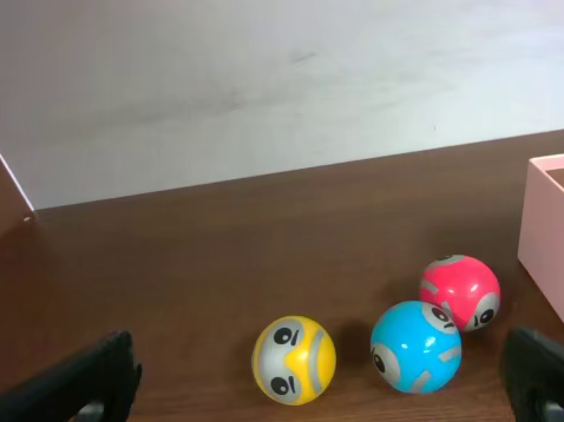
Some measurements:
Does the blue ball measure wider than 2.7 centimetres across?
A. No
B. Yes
B
